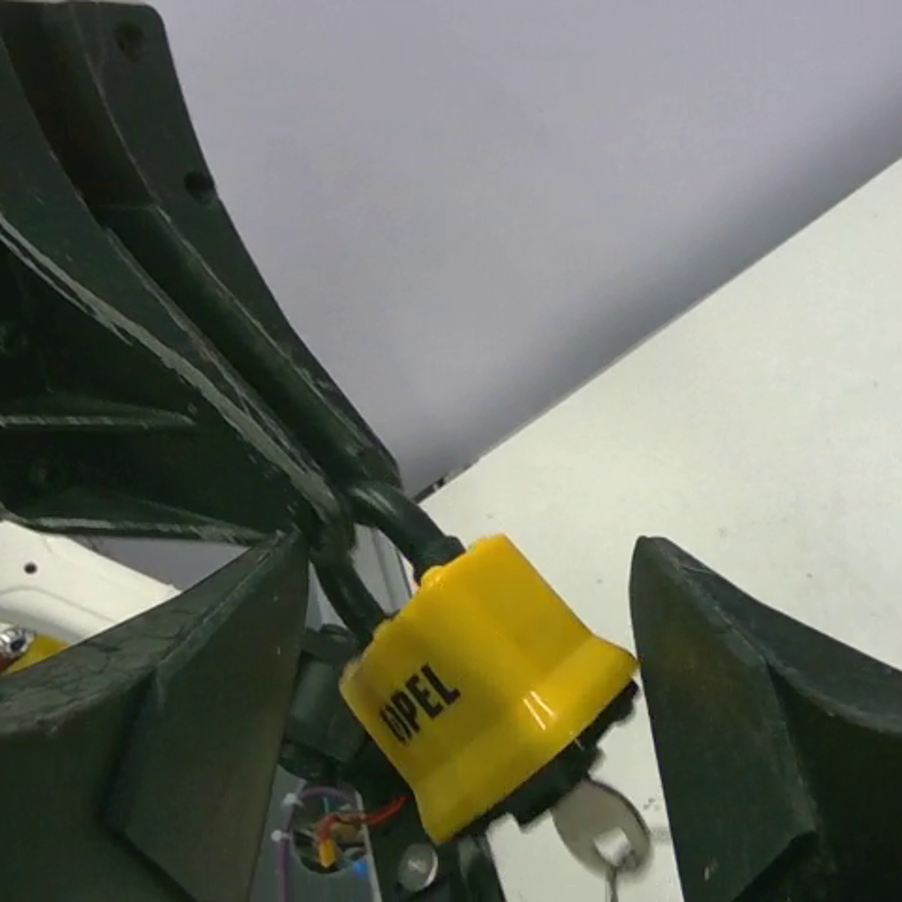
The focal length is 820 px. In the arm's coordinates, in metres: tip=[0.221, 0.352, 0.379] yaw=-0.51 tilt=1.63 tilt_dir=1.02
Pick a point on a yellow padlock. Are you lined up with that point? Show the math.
Yellow padlock: pixel (483, 686)
Spot straight below the gripper: (475, 556)
Gap right in the image ≈ -0.004 m
Gap up in the image ≈ -0.021 m
Image right, in the arm's axes = (cos(yaw), sin(yaw)) = (cos(-0.51), sin(-0.51)) = (0.873, -0.488)
Image up, in the arm's axes = (-sin(yaw), cos(yaw)) = (0.488, 0.873)
Move = gap right · image right + gap up · image up = -0.004 · (0.873, -0.488) + (-0.021) · (0.488, 0.873) = (-0.014, -0.016) m
Target = tip + move = (0.221, 0.352) + (-0.014, -0.016) = (0.207, 0.336) m
Length of the move = √((-0.014)² + (-0.016)²) = 0.021 m
Lined up (within 0.02 m)? 0.021 ≥ 0.02, so no
